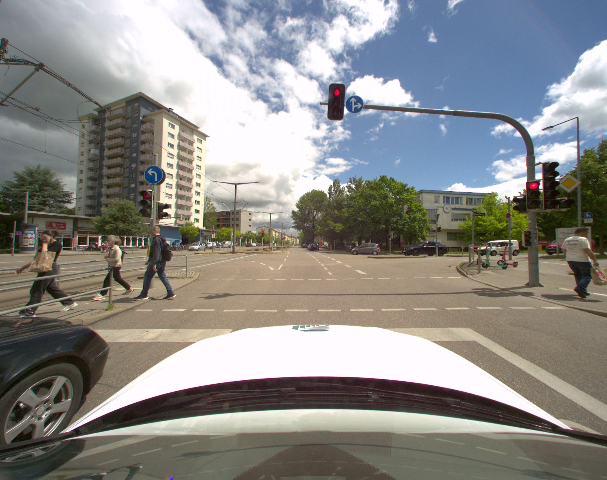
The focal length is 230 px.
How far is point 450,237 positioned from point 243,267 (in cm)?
4154

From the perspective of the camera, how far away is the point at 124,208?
4032 cm

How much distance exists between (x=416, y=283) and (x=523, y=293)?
270 cm

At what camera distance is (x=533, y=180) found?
6.91 m

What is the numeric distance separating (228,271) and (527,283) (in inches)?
455

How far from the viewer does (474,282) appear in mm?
7881

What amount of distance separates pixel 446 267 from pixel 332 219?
37.8 m

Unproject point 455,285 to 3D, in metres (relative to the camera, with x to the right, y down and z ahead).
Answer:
(4.86, 1.51, 7.48)

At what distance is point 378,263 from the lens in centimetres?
1584

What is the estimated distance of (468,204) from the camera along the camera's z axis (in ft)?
133

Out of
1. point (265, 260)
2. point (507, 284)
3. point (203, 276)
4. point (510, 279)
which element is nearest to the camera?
point (507, 284)

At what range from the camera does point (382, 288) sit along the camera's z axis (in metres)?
7.12

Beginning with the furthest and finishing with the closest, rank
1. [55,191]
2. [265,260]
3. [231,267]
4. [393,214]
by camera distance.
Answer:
[55,191], [393,214], [265,260], [231,267]

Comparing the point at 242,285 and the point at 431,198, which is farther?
the point at 431,198

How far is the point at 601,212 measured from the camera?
1655cm

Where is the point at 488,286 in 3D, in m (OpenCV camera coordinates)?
(5.64, 1.47, 7.07)

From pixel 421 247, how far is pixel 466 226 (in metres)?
22.0

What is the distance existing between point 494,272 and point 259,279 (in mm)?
9611

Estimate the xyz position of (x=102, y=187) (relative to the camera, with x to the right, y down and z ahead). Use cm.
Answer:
(-5874, -1450, 6509)

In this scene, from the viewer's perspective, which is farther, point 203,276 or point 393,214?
point 393,214

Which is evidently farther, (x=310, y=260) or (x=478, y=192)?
(x=478, y=192)

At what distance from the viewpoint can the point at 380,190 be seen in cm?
3783

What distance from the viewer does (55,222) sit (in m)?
40.1
